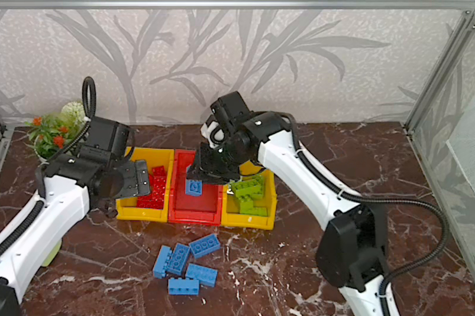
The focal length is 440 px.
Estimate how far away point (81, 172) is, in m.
0.607
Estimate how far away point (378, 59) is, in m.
1.117
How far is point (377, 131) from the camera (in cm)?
122.5
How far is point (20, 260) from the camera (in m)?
0.483
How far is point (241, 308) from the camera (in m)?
0.900
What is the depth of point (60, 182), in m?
0.588
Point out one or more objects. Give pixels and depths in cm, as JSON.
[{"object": "blue lego brick", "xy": [203, 247], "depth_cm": 96.6}, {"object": "blue lego brick tilted", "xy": [175, 263], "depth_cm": 94.4}, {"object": "blue lego brick", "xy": [183, 286], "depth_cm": 90.6}, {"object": "green lego brick", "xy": [249, 207], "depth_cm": 102.8}, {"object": "blue lego brick", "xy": [164, 251], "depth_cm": 95.2}, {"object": "blue lego brick", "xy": [207, 276], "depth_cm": 93.2}]
